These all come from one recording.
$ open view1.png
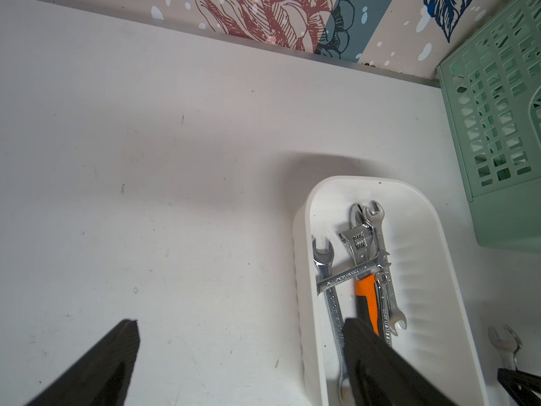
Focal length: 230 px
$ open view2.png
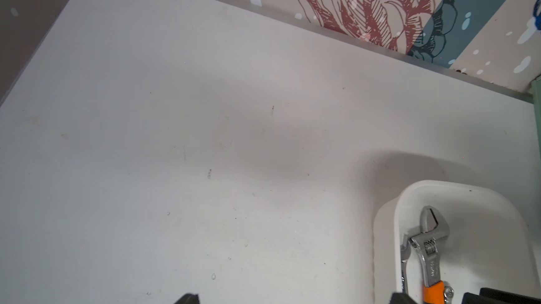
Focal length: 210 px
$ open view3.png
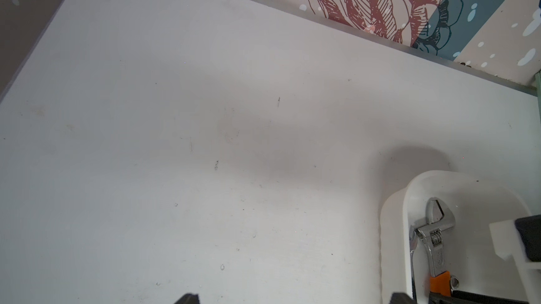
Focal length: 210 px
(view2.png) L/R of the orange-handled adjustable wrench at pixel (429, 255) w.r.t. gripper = Right.
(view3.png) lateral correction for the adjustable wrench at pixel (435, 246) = 7.2in right.
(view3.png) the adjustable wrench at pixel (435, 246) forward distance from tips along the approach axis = 5.8in.
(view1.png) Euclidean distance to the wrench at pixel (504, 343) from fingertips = 16.7in.
